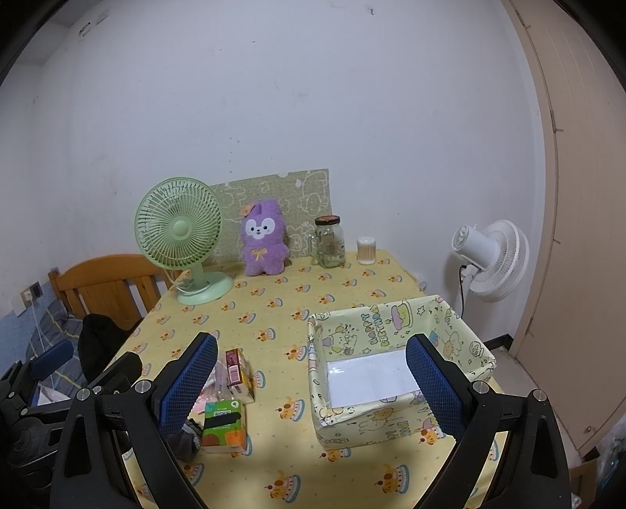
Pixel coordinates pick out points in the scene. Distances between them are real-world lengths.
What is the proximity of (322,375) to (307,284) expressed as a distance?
0.384m

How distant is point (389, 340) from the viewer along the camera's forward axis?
1.088 ft

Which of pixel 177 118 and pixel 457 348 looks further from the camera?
pixel 177 118

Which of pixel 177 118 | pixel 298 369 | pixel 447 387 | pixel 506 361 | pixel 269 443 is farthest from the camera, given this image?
pixel 506 361

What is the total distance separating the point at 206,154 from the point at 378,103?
1.876 feet

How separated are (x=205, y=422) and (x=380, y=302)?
403 mm

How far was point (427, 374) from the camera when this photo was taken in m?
0.085

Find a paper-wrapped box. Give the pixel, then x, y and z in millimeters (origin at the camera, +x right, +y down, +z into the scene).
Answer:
[391,427], at (83, 163, 199)

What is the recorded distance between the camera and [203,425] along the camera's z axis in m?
0.256

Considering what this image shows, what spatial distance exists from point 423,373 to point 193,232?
20.54 inches

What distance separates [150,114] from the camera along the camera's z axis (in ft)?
1.868

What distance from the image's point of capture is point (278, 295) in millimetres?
583

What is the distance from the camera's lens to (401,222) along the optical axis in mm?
773

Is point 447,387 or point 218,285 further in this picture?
point 218,285

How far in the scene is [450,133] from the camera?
648 mm

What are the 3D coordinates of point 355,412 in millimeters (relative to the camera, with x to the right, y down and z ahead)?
(37, 122, 175)

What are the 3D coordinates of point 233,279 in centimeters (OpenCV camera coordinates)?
(-23.2, 3.4, 70.0)

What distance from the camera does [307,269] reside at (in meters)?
0.712
